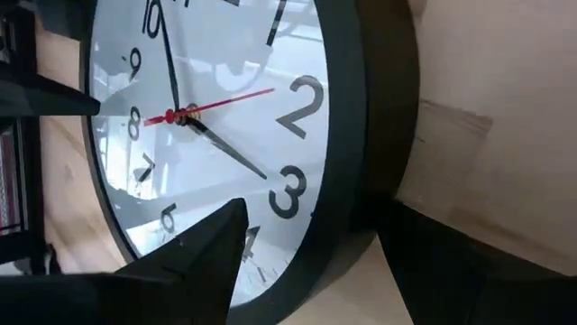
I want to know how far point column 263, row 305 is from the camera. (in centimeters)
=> 11.0
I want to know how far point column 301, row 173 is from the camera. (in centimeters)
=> 11.1
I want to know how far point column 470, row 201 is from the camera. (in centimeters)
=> 8.7
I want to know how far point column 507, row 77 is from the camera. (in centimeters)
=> 7.7
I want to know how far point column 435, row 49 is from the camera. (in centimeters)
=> 8.7
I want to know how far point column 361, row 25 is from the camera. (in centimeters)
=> 7.6
